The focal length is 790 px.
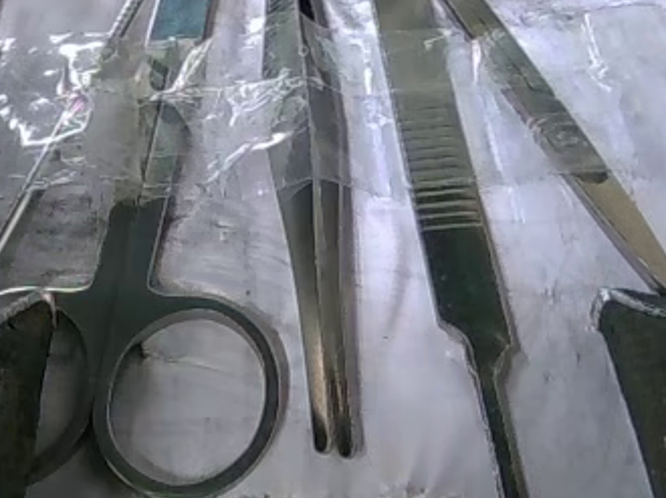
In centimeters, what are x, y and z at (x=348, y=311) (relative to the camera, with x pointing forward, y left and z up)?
(10.5, -0.2, -0.8)

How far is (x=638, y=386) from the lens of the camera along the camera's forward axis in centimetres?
9.9

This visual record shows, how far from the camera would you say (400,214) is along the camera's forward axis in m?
0.114

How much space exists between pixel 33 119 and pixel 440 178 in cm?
6.1

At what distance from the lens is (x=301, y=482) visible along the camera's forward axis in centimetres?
9.2

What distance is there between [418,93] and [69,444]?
7.3 cm

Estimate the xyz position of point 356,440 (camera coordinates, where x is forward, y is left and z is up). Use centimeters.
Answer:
(9.6, -0.3, -2.3)

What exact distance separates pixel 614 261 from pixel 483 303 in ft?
0.066

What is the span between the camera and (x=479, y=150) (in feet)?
0.397

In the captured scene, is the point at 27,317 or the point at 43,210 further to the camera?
the point at 43,210

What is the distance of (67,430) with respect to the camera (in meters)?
0.093

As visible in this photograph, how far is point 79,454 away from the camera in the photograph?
0.092 metres

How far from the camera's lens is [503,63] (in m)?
0.130

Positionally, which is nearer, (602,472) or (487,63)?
(602,472)

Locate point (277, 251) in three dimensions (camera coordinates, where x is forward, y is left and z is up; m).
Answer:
(0.109, 0.008, 0.000)

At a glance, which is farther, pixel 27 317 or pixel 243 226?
pixel 243 226

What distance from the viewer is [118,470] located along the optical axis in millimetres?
89

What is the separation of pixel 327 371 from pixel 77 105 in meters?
0.057

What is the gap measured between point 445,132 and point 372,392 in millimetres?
43

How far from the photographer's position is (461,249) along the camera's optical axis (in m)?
0.111
